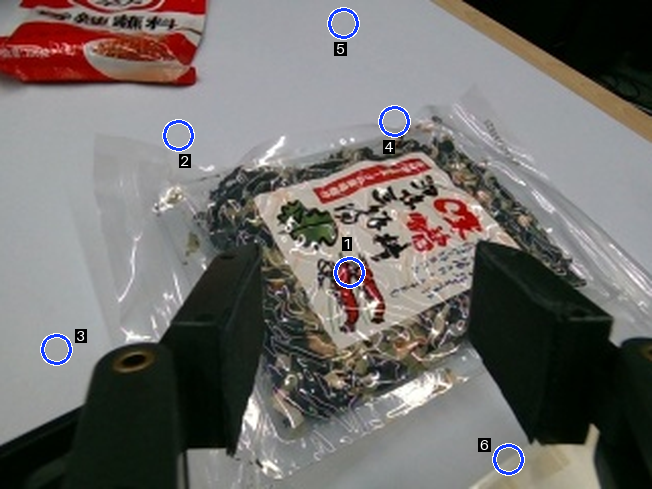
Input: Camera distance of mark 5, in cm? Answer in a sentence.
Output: That's 42.9 cm.
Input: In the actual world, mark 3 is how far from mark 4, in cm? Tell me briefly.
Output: Somewhere around 25.7 cm.
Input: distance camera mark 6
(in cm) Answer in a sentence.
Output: Mark 6 sits about 18.4 cm away.
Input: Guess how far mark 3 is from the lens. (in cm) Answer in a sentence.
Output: I'd estimate 20.1 cm.
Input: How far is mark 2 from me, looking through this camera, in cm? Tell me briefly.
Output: Depth: 30.1 cm.
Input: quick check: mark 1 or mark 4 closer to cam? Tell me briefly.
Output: Mark 1.
